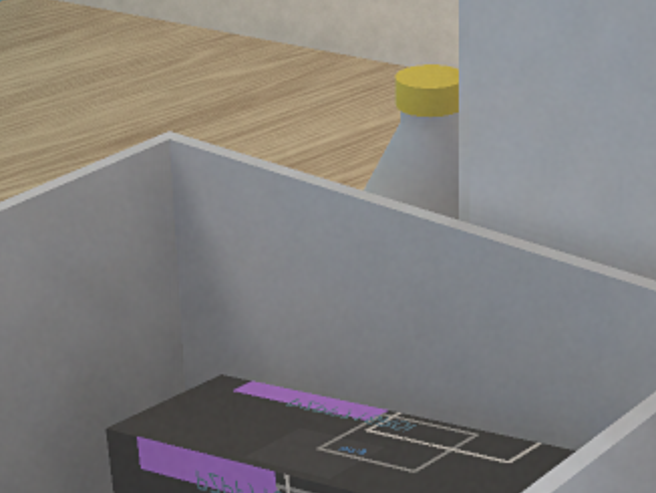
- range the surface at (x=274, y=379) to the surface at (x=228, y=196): 0.086 m
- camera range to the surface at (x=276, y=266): 0.799 m
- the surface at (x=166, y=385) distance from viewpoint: 0.859 m
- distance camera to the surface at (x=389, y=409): 0.783 m
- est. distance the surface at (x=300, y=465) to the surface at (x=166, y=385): 0.169 m
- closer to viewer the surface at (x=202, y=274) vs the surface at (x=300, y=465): the surface at (x=300, y=465)
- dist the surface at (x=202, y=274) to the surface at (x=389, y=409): 0.112 m
